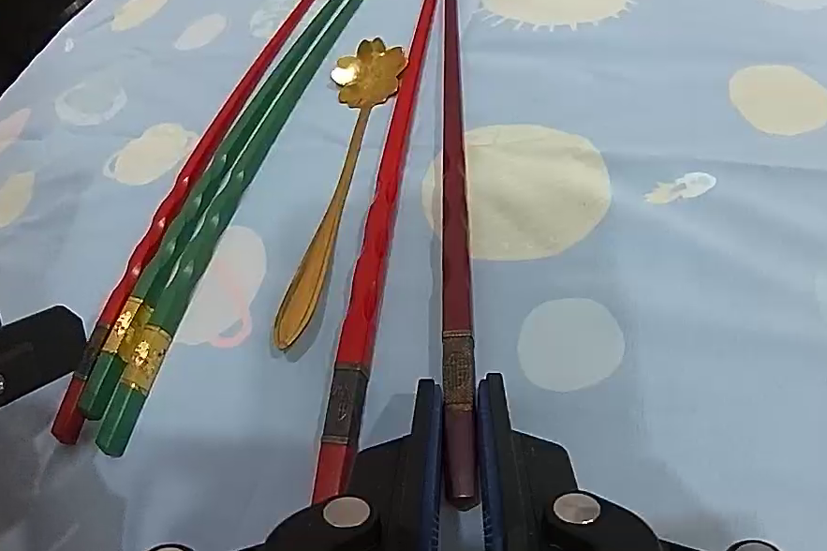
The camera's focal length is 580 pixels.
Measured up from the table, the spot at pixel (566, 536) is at 0.04 m.
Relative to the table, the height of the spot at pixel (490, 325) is 0.00 m.
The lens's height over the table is 0.12 m.
